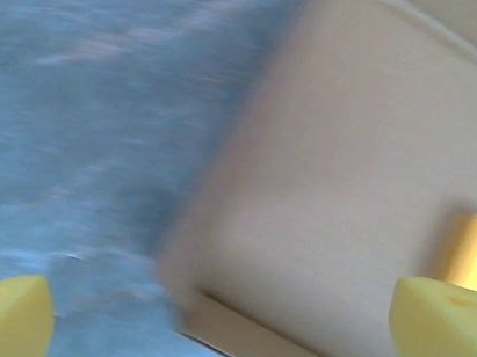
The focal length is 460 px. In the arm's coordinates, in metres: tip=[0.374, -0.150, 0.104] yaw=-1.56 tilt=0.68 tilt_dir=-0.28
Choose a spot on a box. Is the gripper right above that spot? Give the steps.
Box: pixel (423, 100)
Going straight down, the gripper lands at: (172, 260)
Gap right in the picture ≈ 0.119 m
Gap up in the picture ≈ 0.071 m
Picture right, in the arm's axes = (cos(yaw), sin(yaw)) = (cos(-1.56), sin(-1.56)) = (0.011, -1.000)
Picture up, in the arm's axes = (-sin(yaw), cos(yaw)) = (1.000, 0.011)
Move = gap right × picture right + gap up × picture up = 0.119 × (0.011, -1.000) + 0.071 × (1.000, 0.011) = (0.072, -0.118) m
Goal = tip + move = (0.374, -0.150) + (0.072, -0.118) = (0.446, -0.268) m
Length of the move = √(0.072² + (-0.118)²) = 0.138 m
Lined up (within 0.02 m)? 0.138 ≥ 0.02, so no
